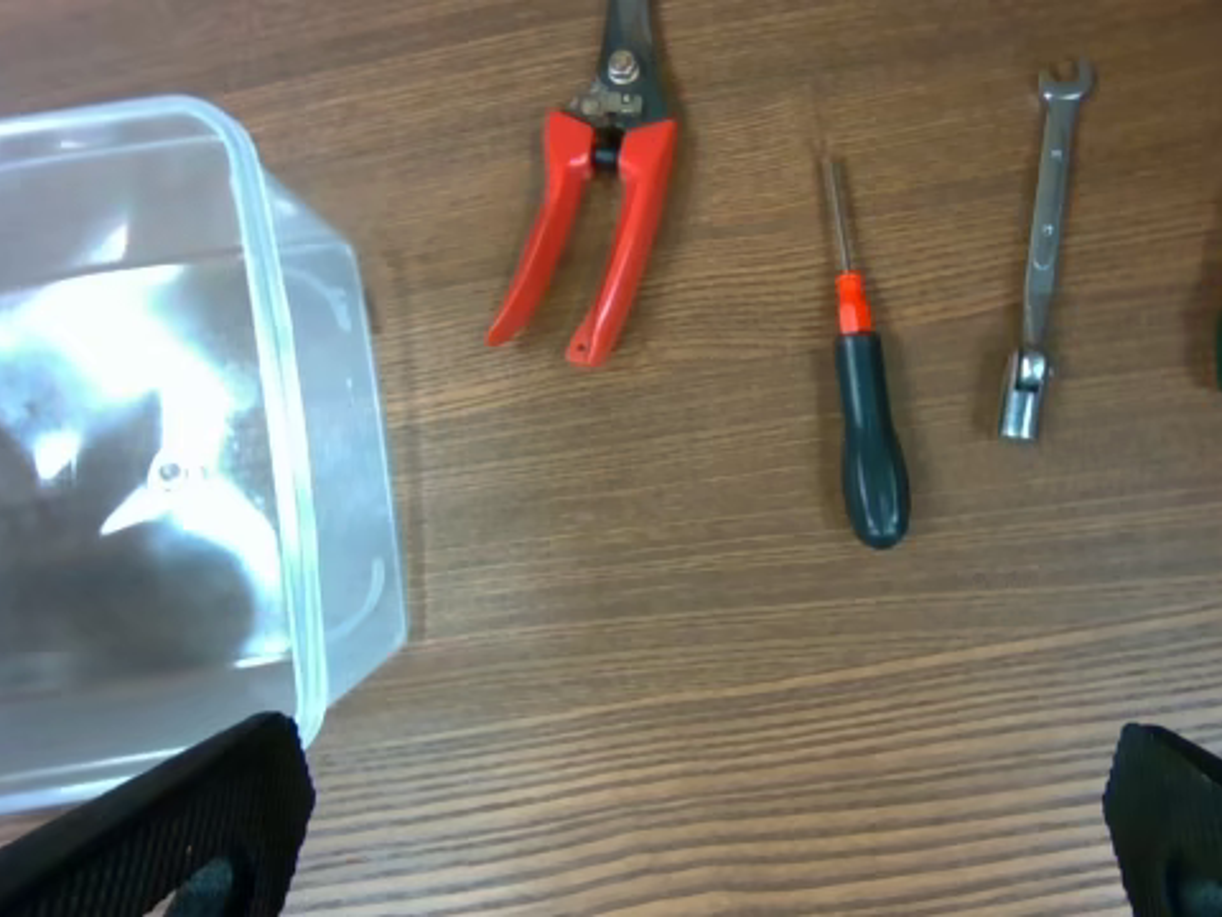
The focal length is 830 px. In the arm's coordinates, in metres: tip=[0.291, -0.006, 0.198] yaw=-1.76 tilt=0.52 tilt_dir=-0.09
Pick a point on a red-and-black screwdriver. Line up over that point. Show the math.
Red-and-black screwdriver: at (874, 462)
Going straight down, the gripper lands at: (740, 604)
Offset right in the image ~ 0.046 m
Offset up in the image ~ 0.051 m
Image right, in the arm's axes = (cos(yaw), sin(yaw)) = (cos(-1.76), sin(-1.76)) = (-0.188, -0.982)
Image up, in the arm's axes = (-sin(yaw), cos(yaw)) = (0.982, -0.188)
Move = offset right * image right + offset up * image up = 0.046 * (-0.188, -0.982) + 0.051 * (0.982, -0.188) = (0.041, -0.055) m
Goal = tip + move = (0.291, -0.006) + (0.041, -0.055) = (0.332, -0.061) m
Distance to move = sqrt(0.041**2 + (-0.055)**2) = 0.069 m
Lined up before moving (within 0.02 m)? 0.069 >= 0.02, so no
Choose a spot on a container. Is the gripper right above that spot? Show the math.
Container: at (148, 561)
Going straight down, the gripper lands at: (740, 604)
Offset right in the image ~ -0.236 m
Offset up in the image ~ 0.013 m
Image right, in the arm's axes = (cos(yaw), sin(yaw)) = (cos(-1.76), sin(-1.76)) = (-0.188, -0.982)
Image up, in the arm's axes = (-sin(yaw), cos(yaw)) = (0.982, -0.188)
Move = offset right * image right + offset up * image up = -0.236 * (-0.188, -0.982) + 0.013 * (0.982, -0.188) = (0.057, 0.229) m
Goal = tip + move = (0.291, -0.006) + (0.057, 0.229) = (0.348, 0.223) m
Distance to move = sqrt(0.057**2 + 0.229**2) = 0.236 m
Lined up (within 0.02 m)? 0.236 >= 0.02, so no
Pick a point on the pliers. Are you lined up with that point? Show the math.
Pliers: at (614, 131)
Going straight down, the gripper lands at: (740, 604)
Offset right in the image ~ -0.049 m
Offset up in the image ~ 0.180 m
Image right, in the arm's axes = (cos(yaw), sin(yaw)) = (cos(-1.76), sin(-1.76)) = (-0.188, -0.982)
Image up, in the arm's axes = (-sin(yaw), cos(yaw)) = (0.982, -0.188)
Move = offset right * image right + offset up * image up = -0.049 * (-0.188, -0.982) + 0.180 * (0.982, -0.188) = (0.186, 0.014) m
Goal = tip + move = (0.291, -0.006) + (0.186, 0.014) = (0.477, 0.008) m
Distance to move = sqrt(0.186**2 + 0.014**2) = 0.187 m
Lined up (within 0.02 m)? 0.187 >= 0.02, so no
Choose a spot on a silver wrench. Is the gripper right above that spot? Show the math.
Silver wrench: at (1060, 90)
Going straight down, the gripper lands at: (740, 604)
Offset right in the image ~ 0.120 m
Offset up in the image ~ 0.193 m
Image right, in the arm's axes = (cos(yaw), sin(yaw)) = (cos(-1.76), sin(-1.76)) = (-0.188, -0.982)
Image up, in the arm's axes = (-sin(yaw), cos(yaw)) = (0.982, -0.188)
Move = offset right * image right + offset up * image up = 0.120 * (-0.188, -0.982) + 0.193 * (0.982, -0.188) = (0.167, -0.154) m
Goal = tip + move = (0.291, -0.006) + (0.167, -0.154) = (0.458, -0.160) m
Distance to move = sqrt(0.167**2 + (-0.154)**2) = 0.227 m
Lined up (within 0.02 m)? 0.227 >= 0.02, so no
